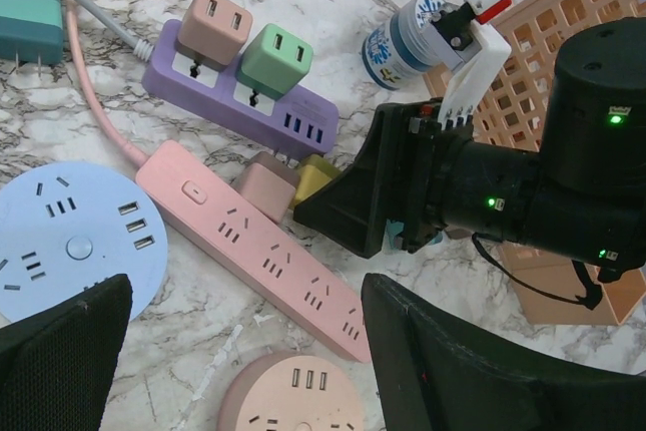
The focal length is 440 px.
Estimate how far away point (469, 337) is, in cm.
8.9
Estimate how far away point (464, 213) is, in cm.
26.7
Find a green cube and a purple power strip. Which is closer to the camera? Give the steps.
Green cube: at (273, 68), depth ≈ 31.2 cm
Purple power strip: at (296, 130), depth ≈ 35.6 cm
Comparison: 31.2 < 35.6
Closer: green cube
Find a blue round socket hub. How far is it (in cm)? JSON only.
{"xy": [70, 228], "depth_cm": 25.8}
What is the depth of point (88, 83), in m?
0.301
